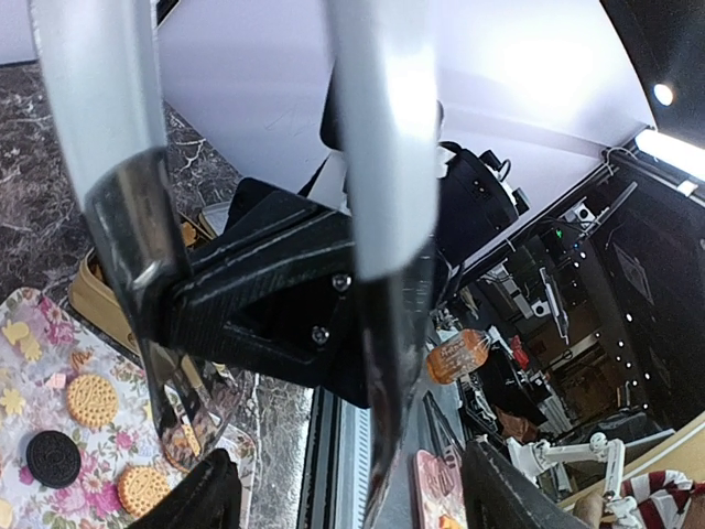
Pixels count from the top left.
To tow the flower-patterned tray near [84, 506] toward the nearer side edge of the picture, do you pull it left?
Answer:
Yes
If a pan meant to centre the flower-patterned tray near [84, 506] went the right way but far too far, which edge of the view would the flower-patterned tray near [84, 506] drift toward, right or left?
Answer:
Right
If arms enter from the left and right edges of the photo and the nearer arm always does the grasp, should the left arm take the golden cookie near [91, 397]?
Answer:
Yes
